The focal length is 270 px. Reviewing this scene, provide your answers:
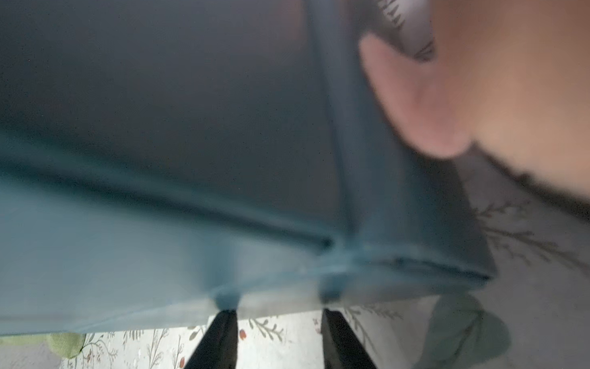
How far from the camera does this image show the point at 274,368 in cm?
14.0

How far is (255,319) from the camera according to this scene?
16.0cm

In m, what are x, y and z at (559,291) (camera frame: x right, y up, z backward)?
(0.072, -0.027, -0.080)

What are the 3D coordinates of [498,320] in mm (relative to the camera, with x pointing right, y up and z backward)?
(61, -38, -87)

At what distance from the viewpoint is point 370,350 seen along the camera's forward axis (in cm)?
11.0

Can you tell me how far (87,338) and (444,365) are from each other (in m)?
0.495

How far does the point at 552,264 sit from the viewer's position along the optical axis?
0.268ft

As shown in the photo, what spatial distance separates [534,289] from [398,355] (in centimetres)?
4.8

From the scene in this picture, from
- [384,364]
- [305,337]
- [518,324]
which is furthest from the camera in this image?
[305,337]

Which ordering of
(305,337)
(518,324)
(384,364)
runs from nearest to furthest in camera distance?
(518,324), (384,364), (305,337)

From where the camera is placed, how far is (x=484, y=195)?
96 mm

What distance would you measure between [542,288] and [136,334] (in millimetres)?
323

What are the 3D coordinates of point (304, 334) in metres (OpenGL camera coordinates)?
(0.004, -0.067, -0.134)

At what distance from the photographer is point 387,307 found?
0.110 meters

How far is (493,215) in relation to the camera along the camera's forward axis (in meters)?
0.093

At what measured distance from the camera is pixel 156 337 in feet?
0.793

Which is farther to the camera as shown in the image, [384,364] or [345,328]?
[384,364]

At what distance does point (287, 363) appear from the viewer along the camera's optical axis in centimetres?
13.6

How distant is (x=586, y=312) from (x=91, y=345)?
0.496 meters

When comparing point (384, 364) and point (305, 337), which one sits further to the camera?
point (305, 337)

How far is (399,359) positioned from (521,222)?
59 millimetres

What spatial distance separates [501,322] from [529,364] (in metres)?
0.010
